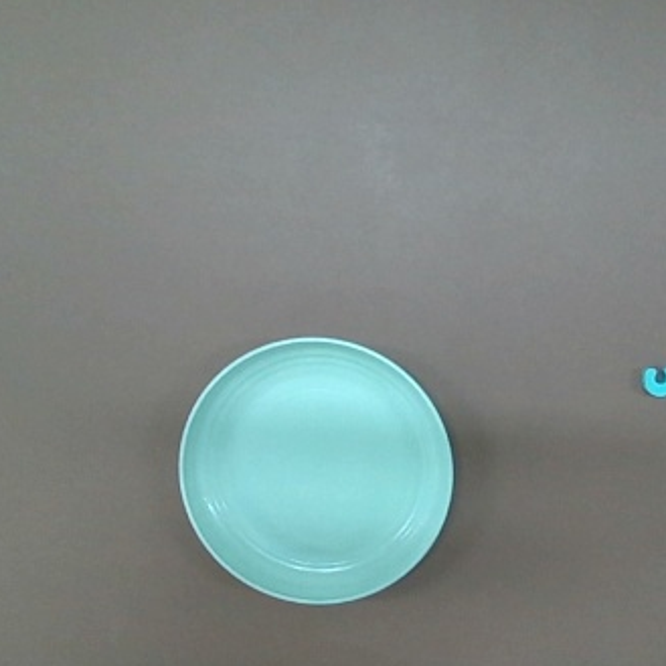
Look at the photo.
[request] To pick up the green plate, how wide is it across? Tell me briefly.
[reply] The physical width of the green plate comes out to 19.9 cm.
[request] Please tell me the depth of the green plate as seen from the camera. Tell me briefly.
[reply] The green plate appears at a camera distance of 58.5 cm.
